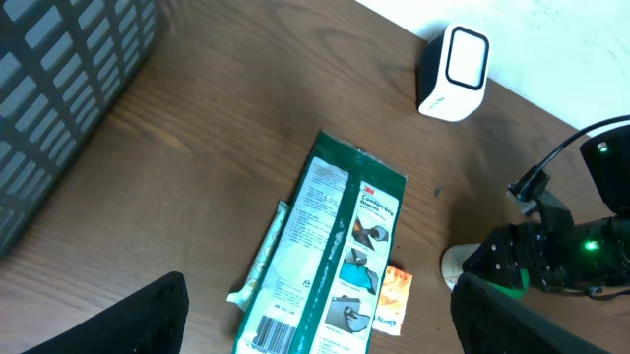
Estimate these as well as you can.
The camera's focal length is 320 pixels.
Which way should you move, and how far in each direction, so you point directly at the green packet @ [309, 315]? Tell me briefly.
The move is 0.3 inches left and 7.7 inches down.

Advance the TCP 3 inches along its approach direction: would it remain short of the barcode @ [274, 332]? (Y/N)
Y

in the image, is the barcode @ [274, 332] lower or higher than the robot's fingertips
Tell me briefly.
The barcode @ [274, 332] is lower in the image.

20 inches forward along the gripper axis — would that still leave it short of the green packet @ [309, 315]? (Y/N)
N

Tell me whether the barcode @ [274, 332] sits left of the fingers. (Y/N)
Y

